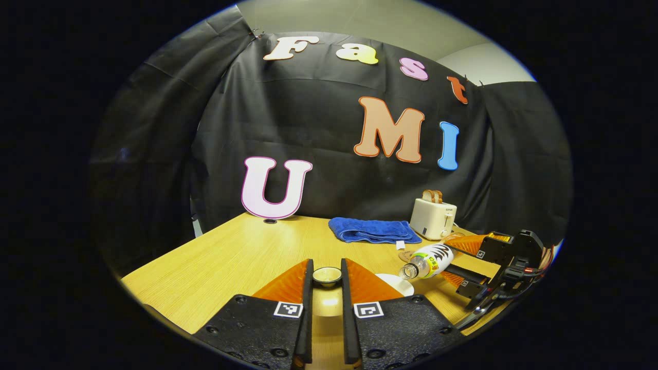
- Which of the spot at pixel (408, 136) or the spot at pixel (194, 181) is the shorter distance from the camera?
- the spot at pixel (194, 181)
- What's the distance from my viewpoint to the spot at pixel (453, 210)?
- ~48.1 cm
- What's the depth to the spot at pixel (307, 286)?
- ~9.6 cm
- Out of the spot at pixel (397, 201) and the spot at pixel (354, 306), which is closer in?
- the spot at pixel (354, 306)
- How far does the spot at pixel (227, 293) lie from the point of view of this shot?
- ~17.5 cm
